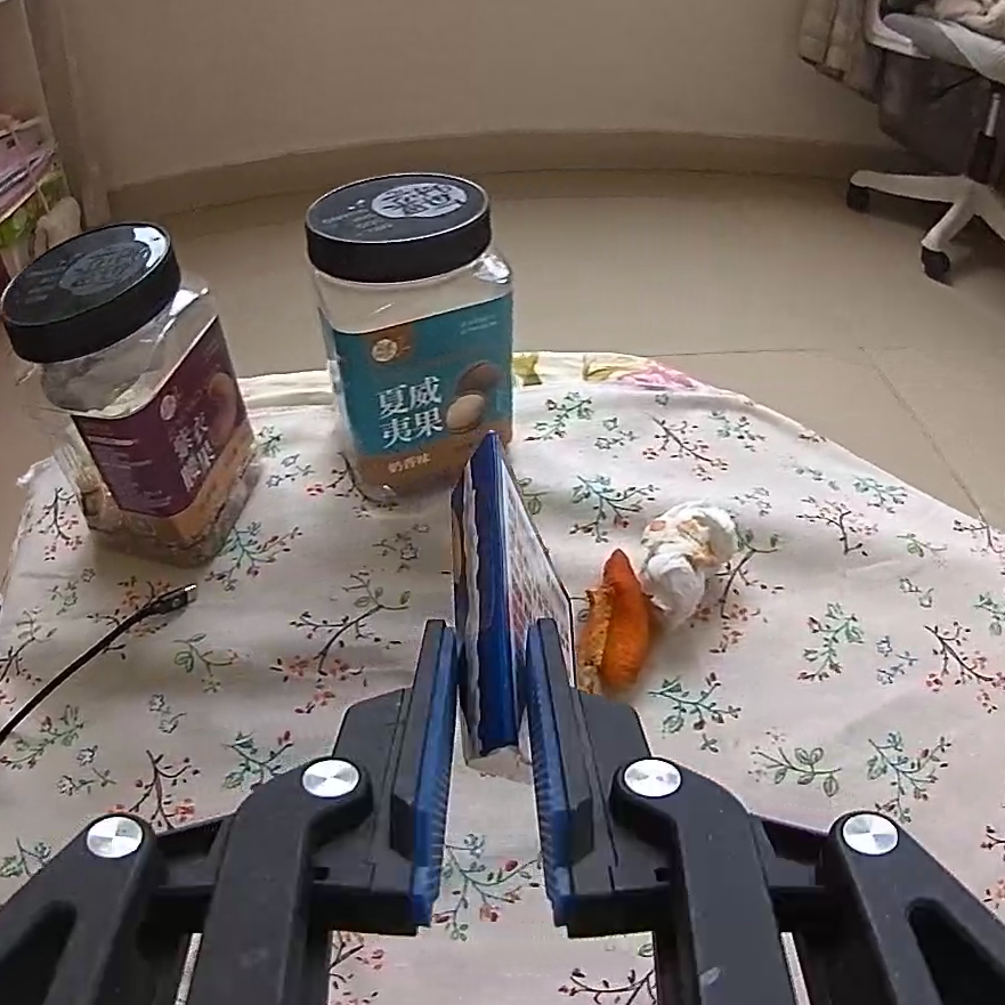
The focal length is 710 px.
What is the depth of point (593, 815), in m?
0.07
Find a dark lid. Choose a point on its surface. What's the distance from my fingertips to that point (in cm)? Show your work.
Where the fingertips would meet: pixel (490, 656), depth ≈ 13.1 cm
Dark lid: pixel (388, 229), depth ≈ 30.9 cm
Ahead = object depth - fingertip depth = 30.9 - 13.1 = 17.8 cm
Right of the fingertips ≈ -4.7 cm
Down from the fingertips ≈ -14.7 cm
Straight-line distance = √(ahead² + right² + down²) = √(17.8² + (-4.7)² + (-14.7)²) = 23.6 cm
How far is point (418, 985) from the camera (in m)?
0.21
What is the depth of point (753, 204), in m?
1.36
